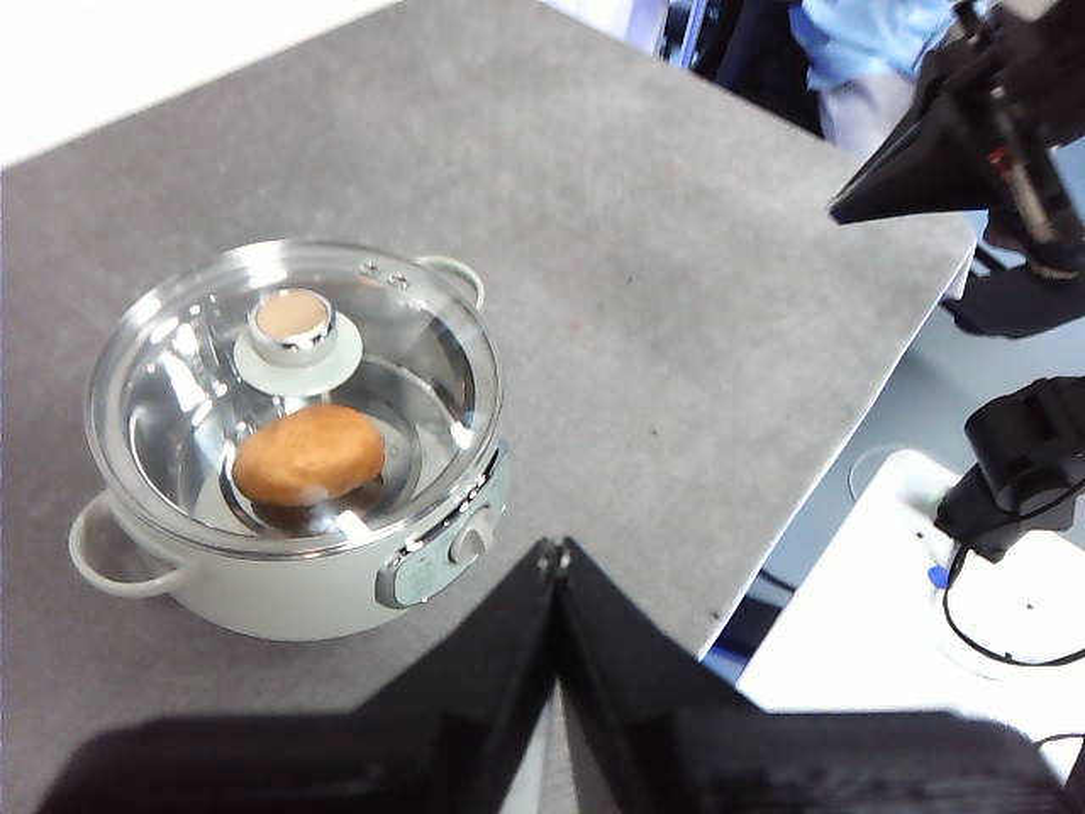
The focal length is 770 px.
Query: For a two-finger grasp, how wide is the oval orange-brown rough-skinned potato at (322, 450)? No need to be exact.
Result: roughly 6 cm
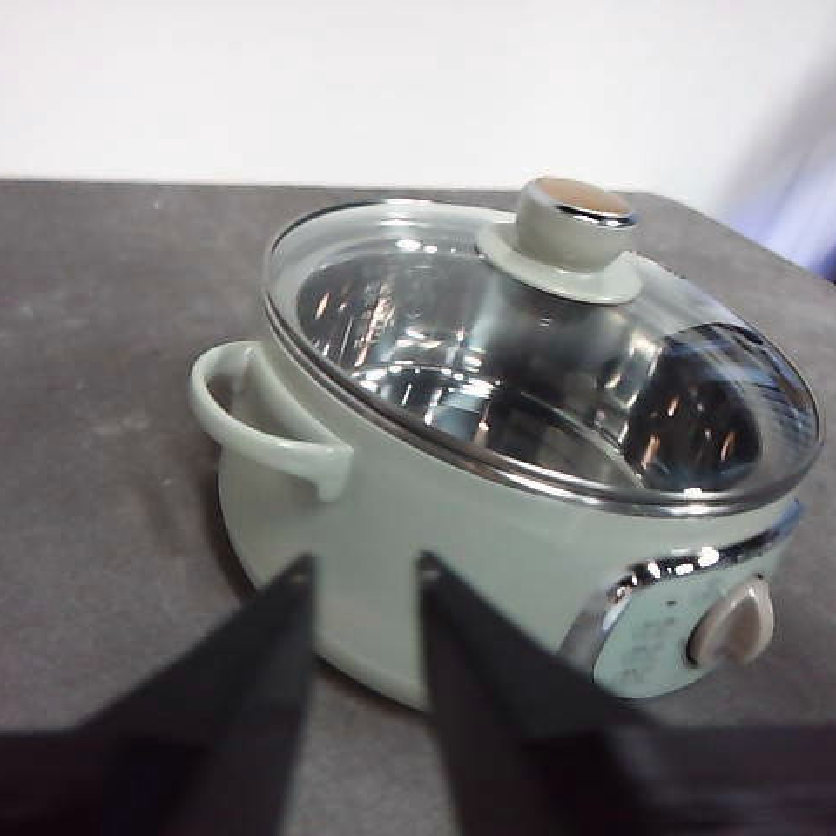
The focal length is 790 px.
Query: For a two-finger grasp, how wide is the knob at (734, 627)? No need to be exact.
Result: roughly 3 cm
